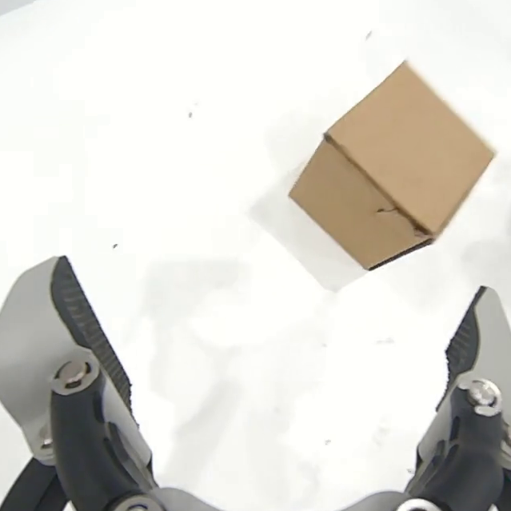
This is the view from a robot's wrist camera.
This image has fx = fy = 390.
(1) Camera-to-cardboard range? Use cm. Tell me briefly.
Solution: Depth: 21.2 cm.
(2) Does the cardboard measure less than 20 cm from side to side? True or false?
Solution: true
